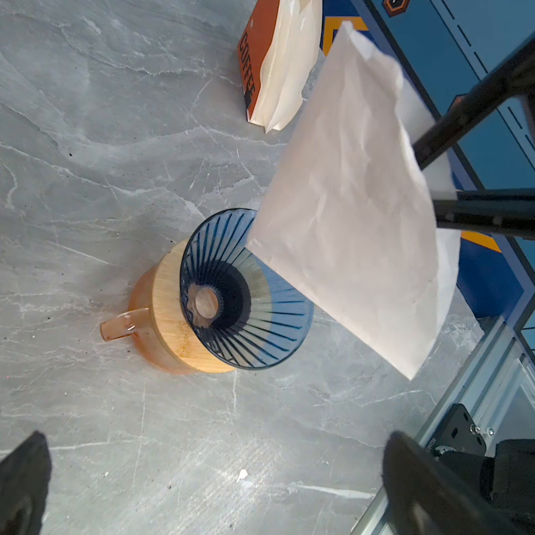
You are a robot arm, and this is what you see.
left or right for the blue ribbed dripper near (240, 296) Right.
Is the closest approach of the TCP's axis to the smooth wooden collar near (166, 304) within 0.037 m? No.
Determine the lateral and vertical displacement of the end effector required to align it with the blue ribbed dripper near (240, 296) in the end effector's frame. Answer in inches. Right by 0.8 in, down by 2.5 in.
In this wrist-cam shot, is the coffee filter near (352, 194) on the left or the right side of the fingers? Right.
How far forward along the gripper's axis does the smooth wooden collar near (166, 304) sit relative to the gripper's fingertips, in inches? 5.7 in.
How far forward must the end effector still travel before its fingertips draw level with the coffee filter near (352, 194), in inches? 3.0 in.
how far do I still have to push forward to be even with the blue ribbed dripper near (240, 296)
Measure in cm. 17.1 cm.
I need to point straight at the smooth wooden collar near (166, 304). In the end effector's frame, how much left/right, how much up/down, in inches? Left by 1.4 in, down by 2.0 in.
